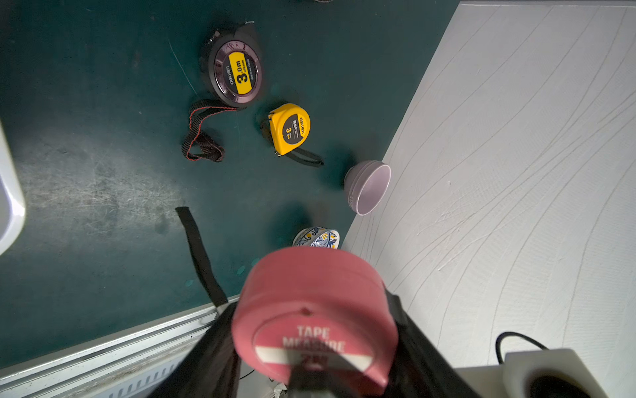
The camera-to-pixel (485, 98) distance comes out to 48 cm.
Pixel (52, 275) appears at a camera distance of 21 cm.
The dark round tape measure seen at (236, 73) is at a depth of 21 cm.
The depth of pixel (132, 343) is 30 cm.
